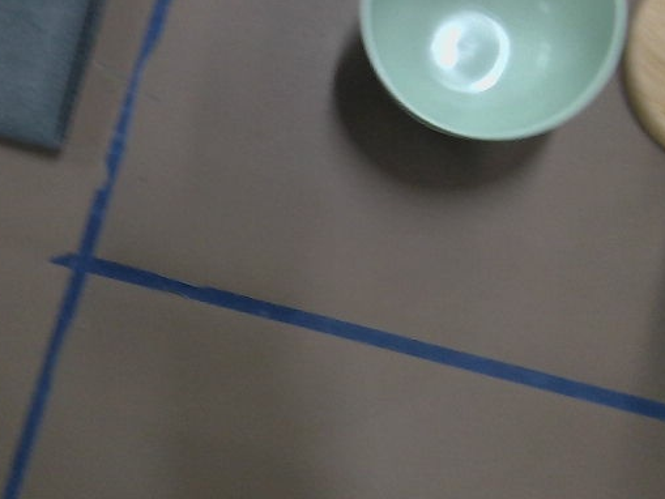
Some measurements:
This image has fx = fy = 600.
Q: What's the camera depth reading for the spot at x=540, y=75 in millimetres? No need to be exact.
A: Roughly 346 mm from the viewpoint.
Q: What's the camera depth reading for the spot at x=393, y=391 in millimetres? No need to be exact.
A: Roughly 361 mm from the viewpoint.
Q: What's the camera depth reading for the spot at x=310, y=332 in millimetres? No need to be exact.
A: Roughly 360 mm from the viewpoint.
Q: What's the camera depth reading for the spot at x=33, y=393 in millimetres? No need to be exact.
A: Roughly 354 mm from the viewpoint.
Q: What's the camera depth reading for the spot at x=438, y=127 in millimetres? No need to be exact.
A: Roughly 318 mm from the viewpoint.
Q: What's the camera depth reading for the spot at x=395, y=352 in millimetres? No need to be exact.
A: Roughly 361 mm from the viewpoint.
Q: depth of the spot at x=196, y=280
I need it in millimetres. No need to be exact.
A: About 358 mm.
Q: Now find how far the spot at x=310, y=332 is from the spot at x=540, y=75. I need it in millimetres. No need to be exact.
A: Best guess: 200 mm.
